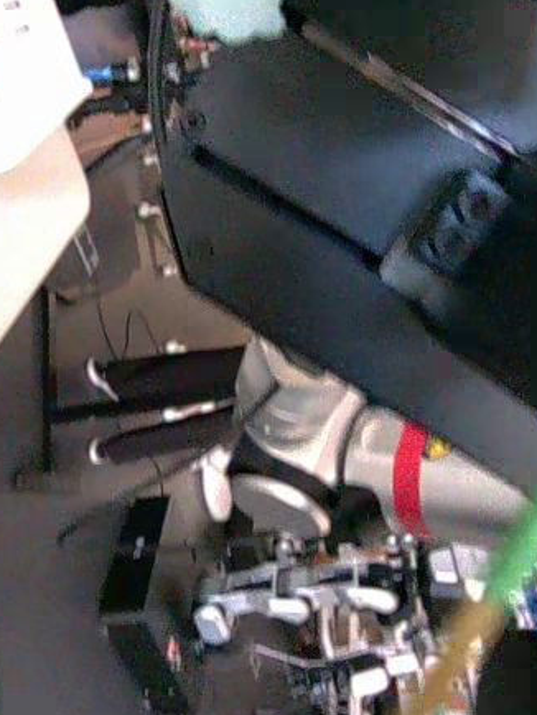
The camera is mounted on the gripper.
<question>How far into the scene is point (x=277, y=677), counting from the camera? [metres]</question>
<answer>Around 4.06 metres</answer>
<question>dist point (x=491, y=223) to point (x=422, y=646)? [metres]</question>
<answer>Around 2.41 metres</answer>
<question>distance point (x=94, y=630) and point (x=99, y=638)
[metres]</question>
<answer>Around 0.05 metres</answer>
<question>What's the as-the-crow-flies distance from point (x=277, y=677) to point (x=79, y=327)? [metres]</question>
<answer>Around 2.71 metres</answer>
